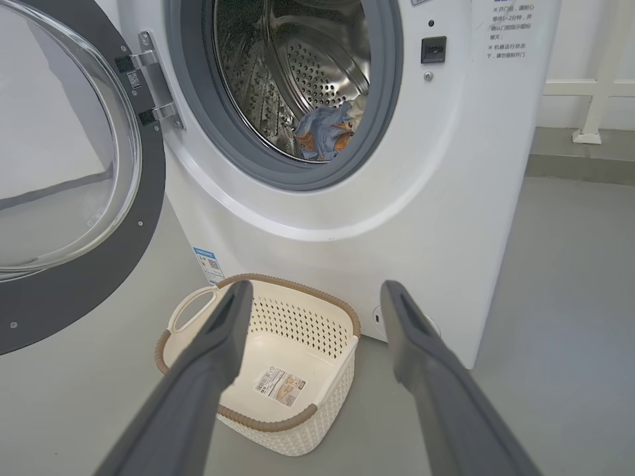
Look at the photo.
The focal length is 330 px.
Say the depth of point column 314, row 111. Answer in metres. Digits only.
0.540
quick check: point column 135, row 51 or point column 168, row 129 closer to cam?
point column 135, row 51
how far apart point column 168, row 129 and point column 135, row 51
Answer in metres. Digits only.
0.115
